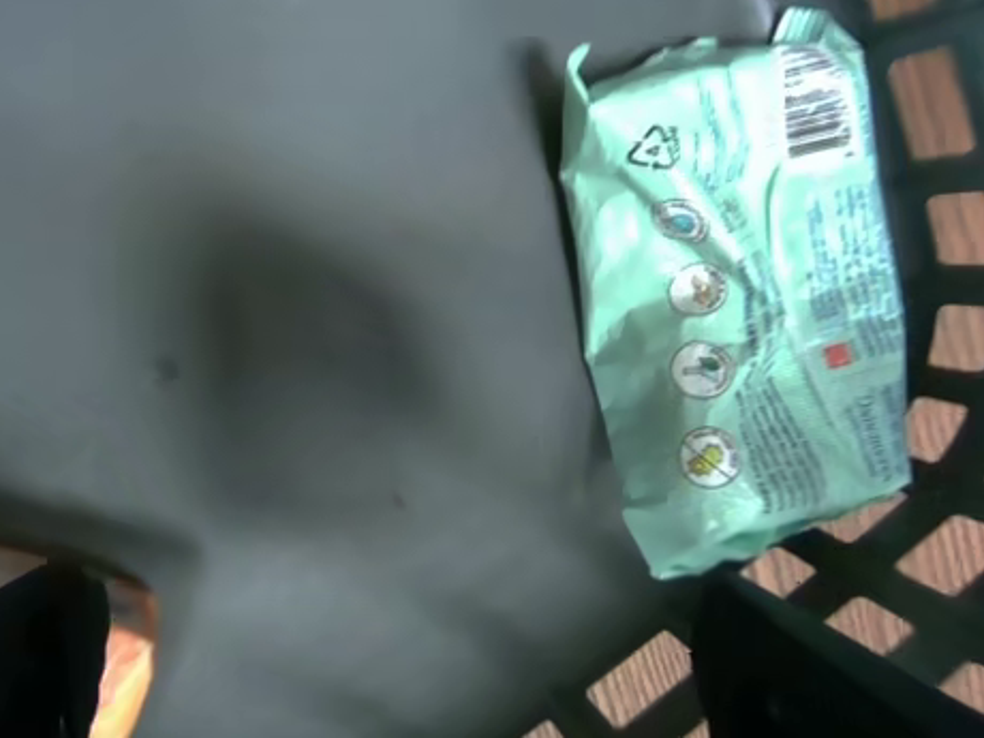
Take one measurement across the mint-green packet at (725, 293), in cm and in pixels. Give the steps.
True size ≈ 7.2 cm
Opposite edges: (582, 316), (895, 267)
Apparent size = √((895 − 582)² + (316 − 267)²) = 317 px
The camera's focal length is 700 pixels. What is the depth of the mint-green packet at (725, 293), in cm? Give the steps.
Depth = focal length × true size ÷ apparent size = 700 × 7.2 ÷ 317 = 15.9 cm
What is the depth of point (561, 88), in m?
0.158
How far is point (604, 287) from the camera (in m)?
0.158
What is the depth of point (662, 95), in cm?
14.1
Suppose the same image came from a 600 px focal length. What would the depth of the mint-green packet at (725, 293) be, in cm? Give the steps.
Depth = focal length × true size ÷ apparent size = 600 × 7.2 ÷ 317 = 13.6 cm
